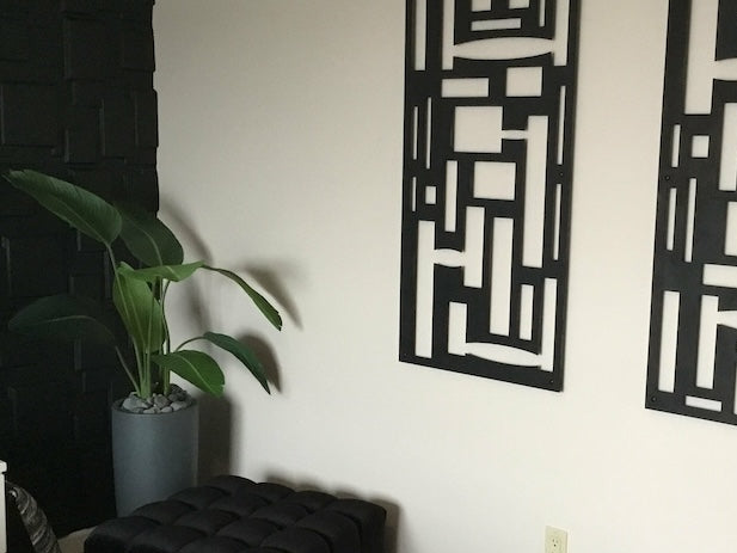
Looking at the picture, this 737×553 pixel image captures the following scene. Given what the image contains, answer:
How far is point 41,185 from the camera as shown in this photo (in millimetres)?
2825

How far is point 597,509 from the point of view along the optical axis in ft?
8.08

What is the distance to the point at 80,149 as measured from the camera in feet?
10.6

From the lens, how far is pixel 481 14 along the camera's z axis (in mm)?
2540

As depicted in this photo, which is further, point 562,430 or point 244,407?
point 244,407

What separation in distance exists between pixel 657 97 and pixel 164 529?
1.61 metres

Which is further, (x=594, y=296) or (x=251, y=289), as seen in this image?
(x=251, y=289)

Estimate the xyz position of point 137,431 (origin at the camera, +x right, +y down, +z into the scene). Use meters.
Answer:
(-0.67, 0.45, 3.02)

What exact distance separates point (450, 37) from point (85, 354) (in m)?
1.54

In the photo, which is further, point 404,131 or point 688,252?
point 404,131

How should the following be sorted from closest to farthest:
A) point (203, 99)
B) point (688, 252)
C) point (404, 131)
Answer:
1. point (688, 252)
2. point (404, 131)
3. point (203, 99)

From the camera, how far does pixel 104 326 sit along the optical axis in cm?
307

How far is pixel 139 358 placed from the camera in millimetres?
3109

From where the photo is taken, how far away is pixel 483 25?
254cm

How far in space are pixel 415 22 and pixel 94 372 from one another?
4.98 feet

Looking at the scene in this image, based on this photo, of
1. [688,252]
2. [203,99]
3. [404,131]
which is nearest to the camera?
[688,252]

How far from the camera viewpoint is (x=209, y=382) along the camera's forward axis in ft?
9.53

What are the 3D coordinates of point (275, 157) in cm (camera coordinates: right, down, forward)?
(-28, -36, 310)

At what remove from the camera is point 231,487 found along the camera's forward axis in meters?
2.94

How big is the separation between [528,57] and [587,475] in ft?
3.39

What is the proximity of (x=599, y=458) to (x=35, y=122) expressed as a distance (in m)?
1.90

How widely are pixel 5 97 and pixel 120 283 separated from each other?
0.63m

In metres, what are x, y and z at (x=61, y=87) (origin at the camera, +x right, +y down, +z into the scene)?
(-0.92, -0.57, 3.16)
